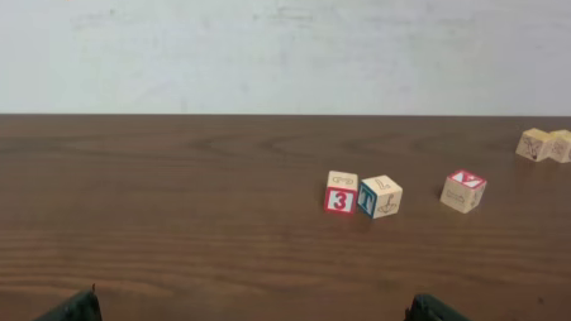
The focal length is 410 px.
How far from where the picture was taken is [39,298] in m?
0.29

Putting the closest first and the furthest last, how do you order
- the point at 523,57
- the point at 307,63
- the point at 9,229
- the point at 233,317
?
the point at 233,317
the point at 9,229
the point at 307,63
the point at 523,57

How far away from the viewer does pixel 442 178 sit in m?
0.49

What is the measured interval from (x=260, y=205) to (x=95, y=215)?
16.0 cm

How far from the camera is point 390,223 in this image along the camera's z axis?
1.337 ft

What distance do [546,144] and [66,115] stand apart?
63.4 centimetres

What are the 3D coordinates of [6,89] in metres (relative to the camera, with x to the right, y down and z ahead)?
(-0.382, -0.098, 0.534)

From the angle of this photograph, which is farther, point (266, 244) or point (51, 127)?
point (51, 127)

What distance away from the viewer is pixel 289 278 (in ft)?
1.09

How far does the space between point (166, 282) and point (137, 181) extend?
155 millimetres

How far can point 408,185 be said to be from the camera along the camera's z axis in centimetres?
47.1

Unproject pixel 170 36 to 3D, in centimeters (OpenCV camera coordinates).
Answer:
(-15.2, -16.3, 53.2)

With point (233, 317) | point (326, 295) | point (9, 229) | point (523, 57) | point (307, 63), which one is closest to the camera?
point (233, 317)

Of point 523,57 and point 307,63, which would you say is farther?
point 523,57

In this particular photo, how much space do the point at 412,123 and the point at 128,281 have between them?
0.46 metres

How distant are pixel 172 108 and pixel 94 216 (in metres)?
0.24

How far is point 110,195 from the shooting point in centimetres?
41.1

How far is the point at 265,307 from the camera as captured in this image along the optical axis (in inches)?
11.99

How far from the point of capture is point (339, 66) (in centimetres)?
58.5

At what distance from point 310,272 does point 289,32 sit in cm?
33.9

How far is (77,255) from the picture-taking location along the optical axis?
0.33 m

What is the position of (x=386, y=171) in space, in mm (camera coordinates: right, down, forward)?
(117, 13, 492)

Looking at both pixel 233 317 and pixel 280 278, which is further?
pixel 280 278
